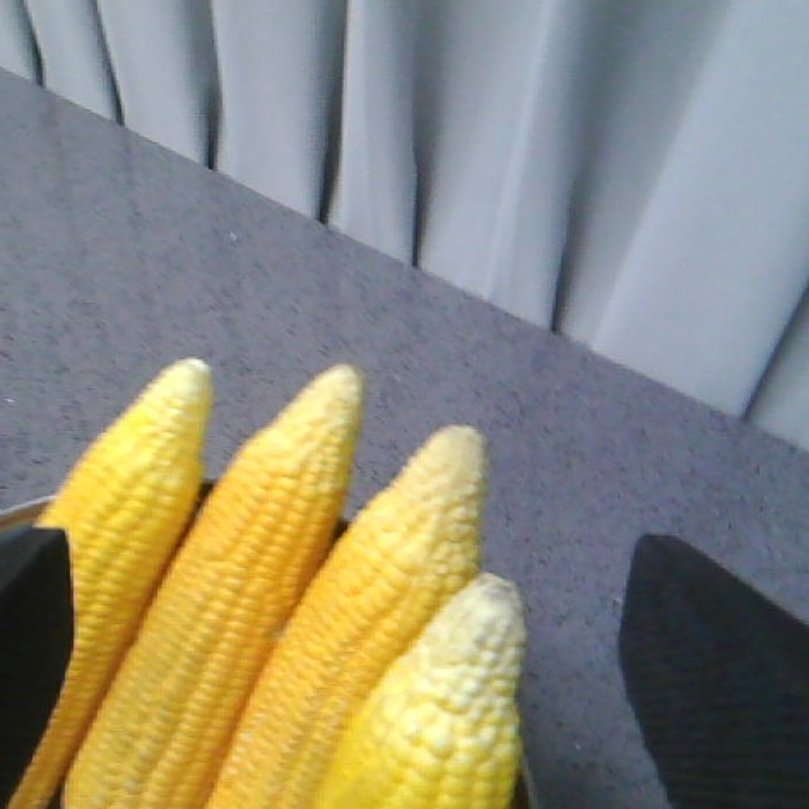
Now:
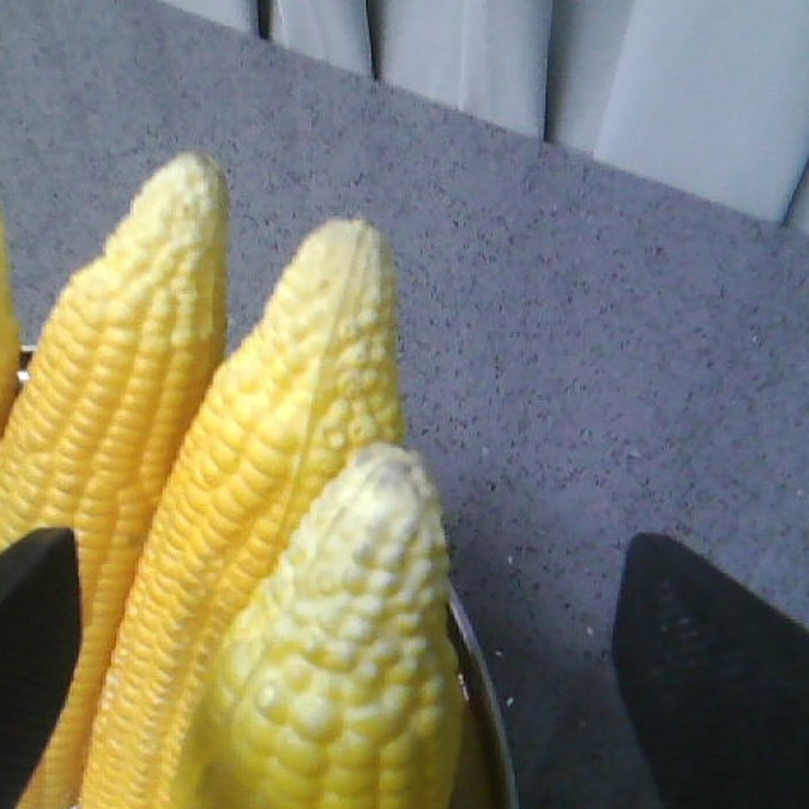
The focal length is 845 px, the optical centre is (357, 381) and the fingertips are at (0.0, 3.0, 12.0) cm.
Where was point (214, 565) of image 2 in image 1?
[348, 649]
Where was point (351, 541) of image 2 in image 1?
[472, 631]
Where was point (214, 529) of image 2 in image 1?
[352, 624]
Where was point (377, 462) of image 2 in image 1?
[490, 584]
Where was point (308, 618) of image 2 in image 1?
[440, 679]
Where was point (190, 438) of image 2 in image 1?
[336, 559]
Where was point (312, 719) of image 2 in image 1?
[438, 743]
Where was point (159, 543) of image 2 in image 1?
[305, 633]
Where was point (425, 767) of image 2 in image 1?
[499, 783]
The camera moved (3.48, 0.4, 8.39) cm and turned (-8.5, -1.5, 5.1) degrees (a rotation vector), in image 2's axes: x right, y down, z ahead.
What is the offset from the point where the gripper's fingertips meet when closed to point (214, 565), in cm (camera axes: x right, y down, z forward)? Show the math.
Same point in image 1: (348, 649)
Lens distortion: small
With the camera's turn undone = (348, 649) rotated by (8.5, 1.5, -5.1) degrees = (388, 515)
Disparity in x = 388 − 214 = 174 px
Pixels from centre = 388 − 357 = 31 px
Depth = (focal length × move right − pixels from centre × move ahead) ÷ disparity = (845 × 3.48 − 31 × 8.39) ÷ 174 = (2940.6 − 260.09) ÷ 174 = 2680.51 ÷ 174 = 15.4 cm
Right of the camera = (x − centre x) × depth ÷ focal length = (214 − 357) × 15.4 ÷ 845 = -2.6 cm
Down from the camera = (y − centre y) × depth ÷ focal length = (565 − 381) × 15.4 ÷ 845 = 3.4 cm
From the fingertips = (right, down, depth) − fingertips = (-2.6, 3.4, 15.4) − (0.0, 3.0, 12.0) = (-2.6, 0.4, 3.4) cm
Between the fingers? no
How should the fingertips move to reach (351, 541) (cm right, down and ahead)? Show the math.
Same point in image 1: (472, 631)
Lens distortion: small
With the camera's turn undone = (472, 631) rotated by (8.5, 1.5, -5.1) degrees = (506, 489)
Disparity in x = 506 − 351 = 155 px
Pixels from centre = 506 − 357 = 149 px
Depth = (focal length × move right − pixels from centre × move ahead) ÷ disparity = (845 × 3.48 − 149 × 8.39) ÷ 155 = (2940.6 − 1250.11) ÷ 155 = 1690.49 ÷ 155 = 10.9 cm
Right of the camera = (x − centre x) × depth ÷ focal length = (351 − 357) × 10.9 ÷ 845 = -0.1 cm
Down from the camera = (y − centre y) × depth ÷ focal length = (541 − 381) × 10.9 ÷ 845 = 2.1 cm
From the fingertips = (right, down, depth) − fingertips = (-0.1, 2.1, 10.9) − (0.0, 3.0, 12.0) = (-0.1, -0.9, -1.1) cm
Between the fingers? maybe
